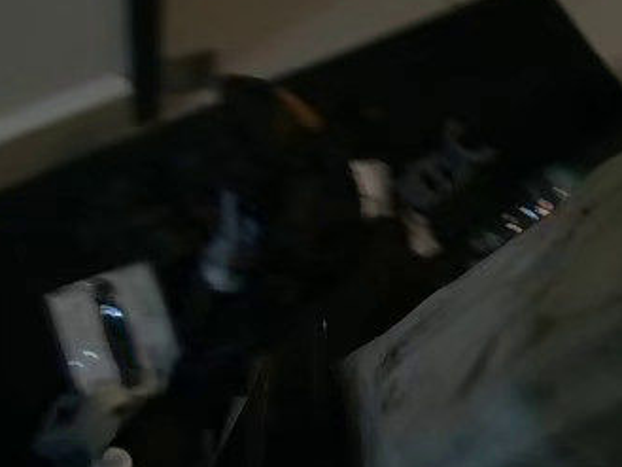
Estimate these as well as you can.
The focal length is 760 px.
The spot at [350, 441]: less than 0.056 metres from camera? Return a boolean.
Answer: false
depth from camera for the spot at [602, 375]
Answer: Its depth is about 0.062 metres.
Which one is closer up, the spot at [103, 36] or the spot at [401, 420]?
Answer: That's the spot at [401, 420].
Estimate the distance between the camera and the spot at [379, 101].
Answer: It's roughly 0.918 metres from the lens.
Depth estimate for the spot at [142, 174], please.
Answer: Its depth is about 0.813 metres.
Estimate the distance between the camera and the spot at [61, 365].
Answer: Approximately 0.752 metres.
